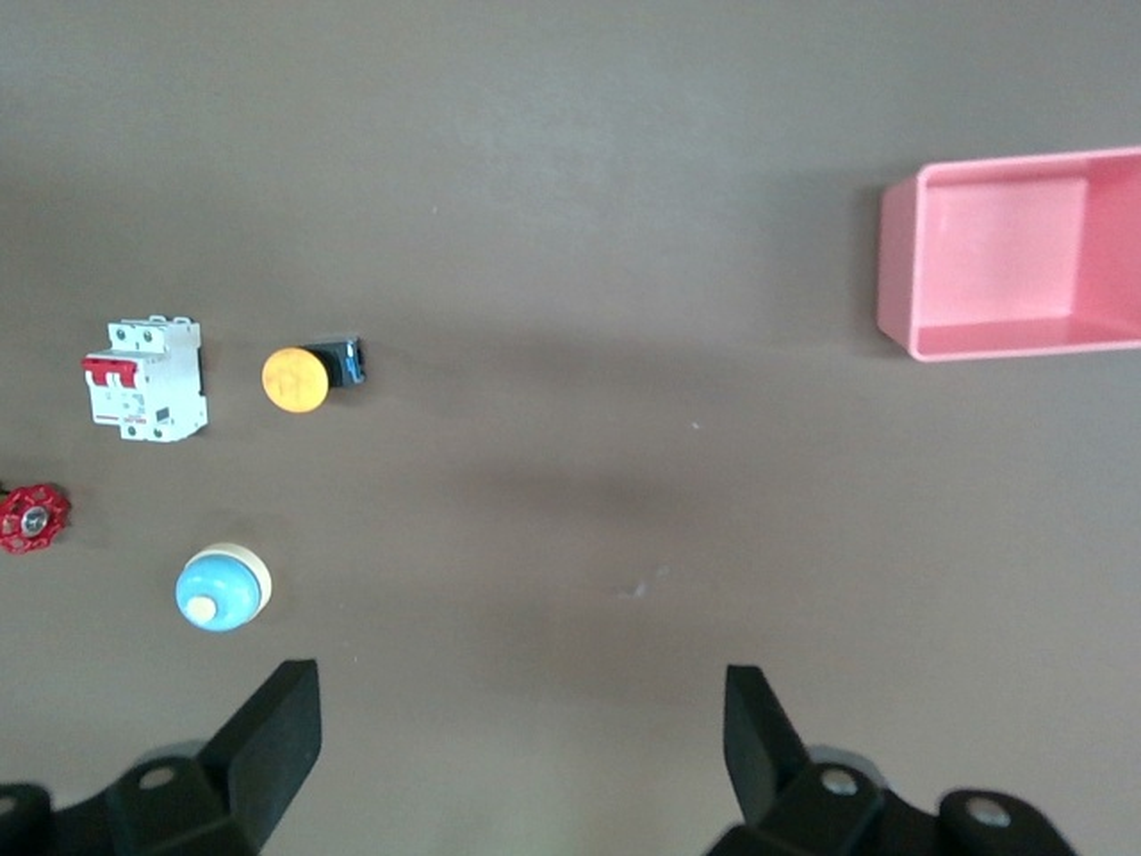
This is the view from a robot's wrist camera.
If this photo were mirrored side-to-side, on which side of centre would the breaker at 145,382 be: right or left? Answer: right
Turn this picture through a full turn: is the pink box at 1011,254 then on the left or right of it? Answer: right
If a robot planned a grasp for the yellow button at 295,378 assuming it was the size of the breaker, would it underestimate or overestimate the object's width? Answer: overestimate
